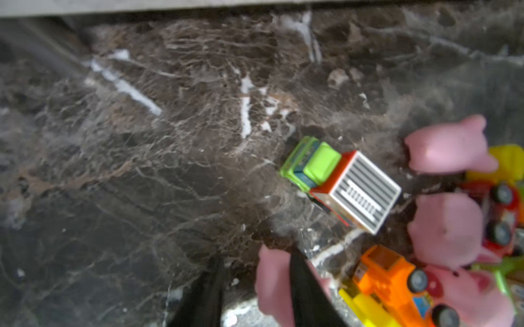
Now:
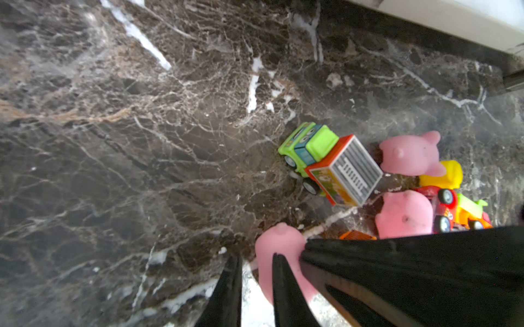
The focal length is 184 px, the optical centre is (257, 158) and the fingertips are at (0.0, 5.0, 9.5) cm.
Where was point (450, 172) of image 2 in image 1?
[507, 161]
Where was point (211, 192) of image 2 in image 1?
[216, 226]
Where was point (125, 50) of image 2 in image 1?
[119, 107]
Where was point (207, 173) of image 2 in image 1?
[210, 208]
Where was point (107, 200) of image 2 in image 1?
[124, 248]
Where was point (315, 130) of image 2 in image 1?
[313, 148]
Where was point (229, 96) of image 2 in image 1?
[221, 126]
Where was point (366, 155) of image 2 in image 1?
[376, 171]
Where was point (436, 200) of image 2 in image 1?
[489, 200]
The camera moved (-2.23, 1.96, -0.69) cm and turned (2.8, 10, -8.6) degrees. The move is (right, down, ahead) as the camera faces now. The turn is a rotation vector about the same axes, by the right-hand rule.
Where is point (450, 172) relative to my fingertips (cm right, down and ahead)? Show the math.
Match in image 1: (507, 161)
Lens distortion: small
With the camera's turn undone = (507, 161) rotated by (-2.8, -10, 8.6) degrees = (431, 197)
Shift in y = 197 - 172 = 25 px
Pixels from centre = 197 - 158 = 39 px
Depth = (focal length · move down - pixels from centre · move ahead) / shift = (184 · 1.96 - 39 · (-0.69)) / 25 = (360.64 - (-26.91)) / 25 = 387.55 / 25 = 15.5 cm
Right of the camera ≈ 16.4 cm
Down from the camera ≈ 1.1 cm
Offset = (right, down, depth) - fingertips = (16.4, 1.1, 15.5) - (0.0, 5.0, 9.5) = (16.4, -3.9, 6.0) cm
Between the fingers? no
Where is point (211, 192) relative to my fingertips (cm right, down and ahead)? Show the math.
Match in image 1: (216, 226)
Lens distortion: small
With the camera's turn undone = (216, 226) rotated by (-2.8, -10, 8.6) degrees = (168, 231)
Shift in x = 168 - 211 = -43 px
Pixels from centre = 168 - 257 = -89 px
Depth = (focal length · move right - pixels from centre · move ahead) / shift = (184 · (-2.23) - (-89) · (-0.69)) / (-43) = (-410.32 - 61.41) / (-43) = -471.73 / (-43) = 11.0 cm
Right of the camera = (x - centre x) · depth / focal length = (211 - 257) · 11.0 / 184 = -2.8 cm
Down from the camera = (y - centre y) · depth / focal length = (192 - 158) · 11.0 / 184 = 2.0 cm
Offset = (right, down, depth) - fingertips = (-2.8, 2.0, 11.0) - (0.0, 5.0, 9.5) = (-2.8, -3.0, 1.5) cm
Between the fingers? no
